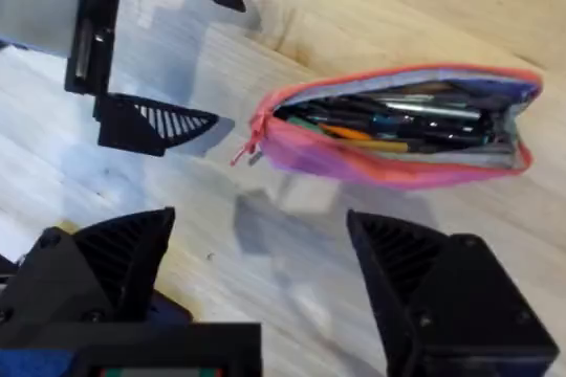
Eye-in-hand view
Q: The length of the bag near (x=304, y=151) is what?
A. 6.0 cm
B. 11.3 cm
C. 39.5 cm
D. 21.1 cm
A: D.
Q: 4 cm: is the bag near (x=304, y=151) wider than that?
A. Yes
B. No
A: A.
